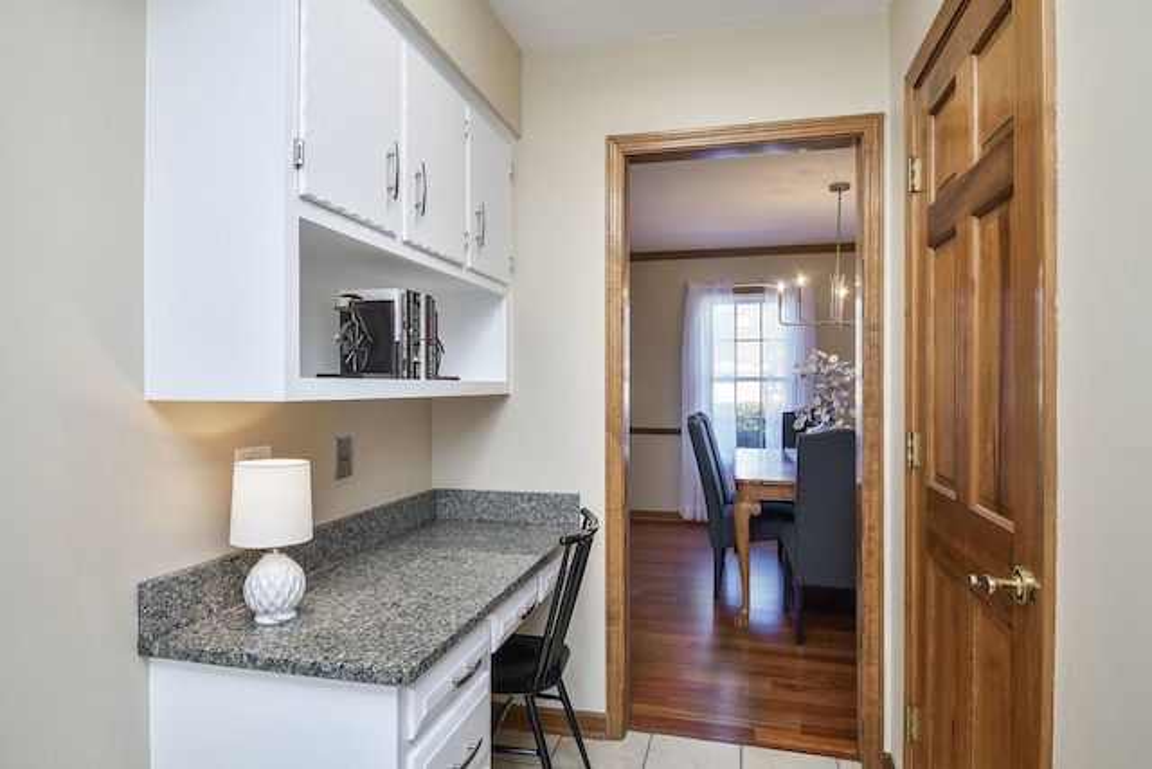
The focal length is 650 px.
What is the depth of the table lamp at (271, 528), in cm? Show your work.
Opposite edges: (271, 457), (271, 625)
Real size ≈ 35.1 cm
Apparent size = 625 - 457 = 168 px
Depth = focal length * real size / apparent size = 650 * 35.1 / 168 = 135.8 cm
